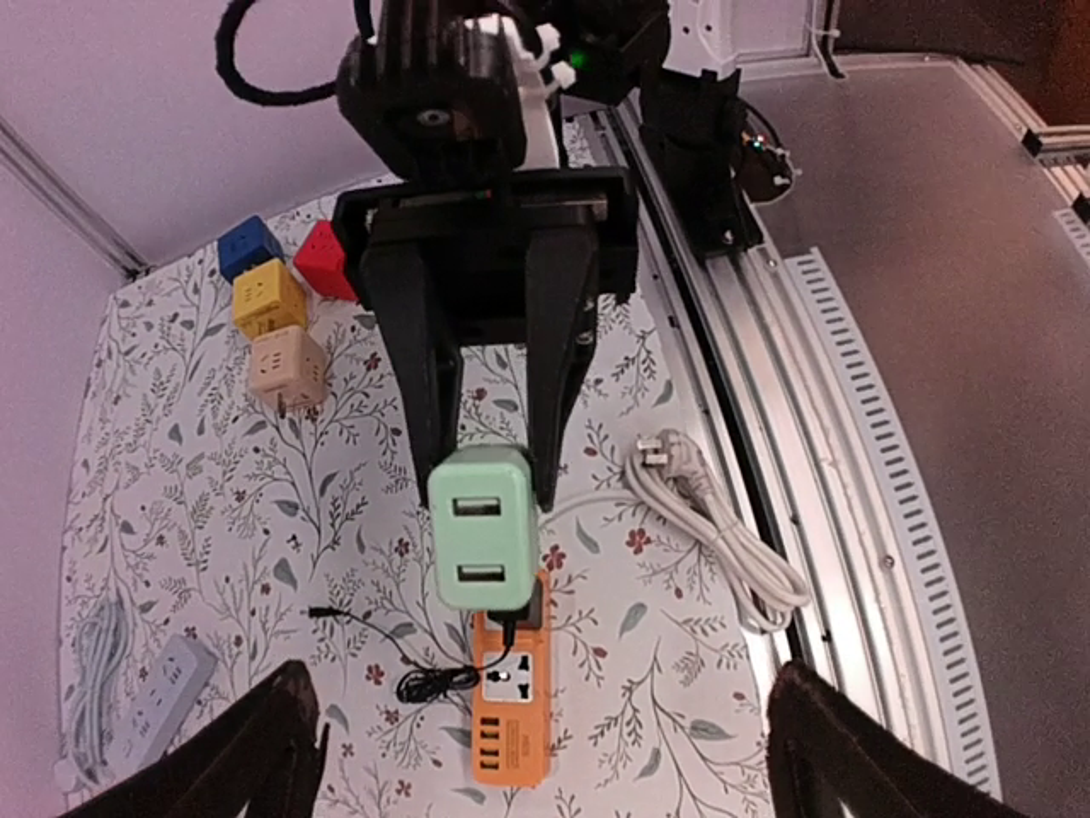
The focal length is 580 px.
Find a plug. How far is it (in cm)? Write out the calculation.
Position in the image: (482, 506)
Edge pixels: (434, 534), (535, 524)
Span in the image = sqrt((535 - 434)^2 + (534 - 524)^2) = 101 px
Physical span: about 2.6 cm
Distance = focal length * physical span / span in the image = 580 * 2.6 / 101 = 14.9 cm
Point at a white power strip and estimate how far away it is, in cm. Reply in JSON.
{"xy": [183, 668], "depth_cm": 40.1}
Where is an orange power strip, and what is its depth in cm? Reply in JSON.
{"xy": [513, 697], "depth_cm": 35.4}
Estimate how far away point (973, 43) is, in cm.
58.6
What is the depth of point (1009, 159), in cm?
49.7
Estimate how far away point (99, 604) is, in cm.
47.5
